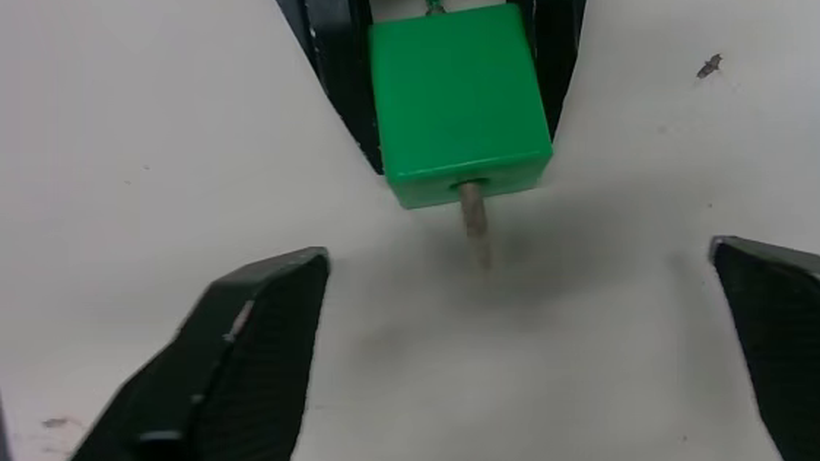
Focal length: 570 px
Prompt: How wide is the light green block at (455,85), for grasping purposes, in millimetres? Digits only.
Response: 28

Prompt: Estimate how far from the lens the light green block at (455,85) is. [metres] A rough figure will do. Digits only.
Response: 0.10

